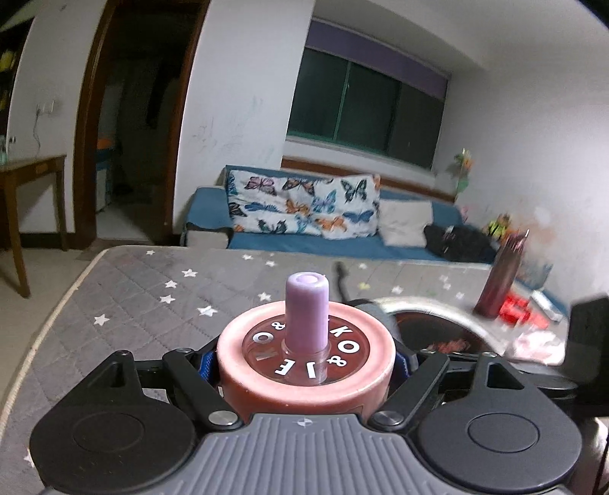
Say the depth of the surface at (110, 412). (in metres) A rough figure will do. 0.05 metres.
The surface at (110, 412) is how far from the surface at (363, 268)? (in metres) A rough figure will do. 0.58 metres.
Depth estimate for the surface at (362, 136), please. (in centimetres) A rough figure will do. 263 centimetres.
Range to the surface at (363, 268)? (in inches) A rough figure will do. 24 inches.
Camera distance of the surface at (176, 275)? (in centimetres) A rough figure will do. 43 centimetres.
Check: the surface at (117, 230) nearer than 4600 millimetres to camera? Yes.
